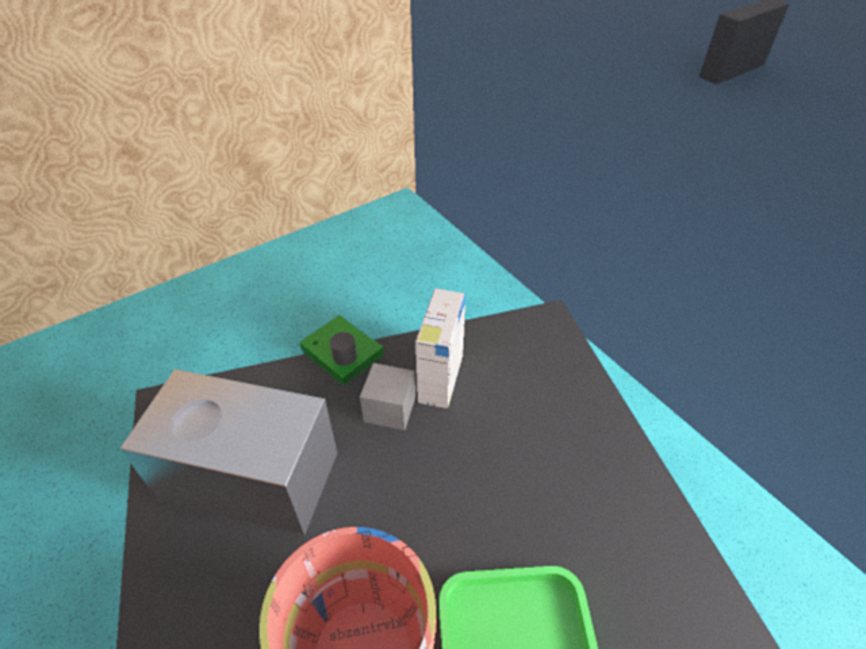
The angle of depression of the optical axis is 47 degrees.
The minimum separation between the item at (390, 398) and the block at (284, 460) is 0.037 m.
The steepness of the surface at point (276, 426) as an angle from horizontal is 0 degrees.
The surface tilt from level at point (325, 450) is 90 degrees.
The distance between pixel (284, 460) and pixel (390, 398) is 0.113 m.
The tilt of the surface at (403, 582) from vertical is 7 degrees.
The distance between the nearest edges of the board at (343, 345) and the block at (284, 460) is 0.069 m.
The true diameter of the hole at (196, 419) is 0.036 m.
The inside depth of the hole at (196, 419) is 0.005 m.
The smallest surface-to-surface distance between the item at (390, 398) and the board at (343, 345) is 0.025 m.
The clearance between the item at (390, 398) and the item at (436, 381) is 0.004 m.
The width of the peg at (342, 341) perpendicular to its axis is 0.023 m.
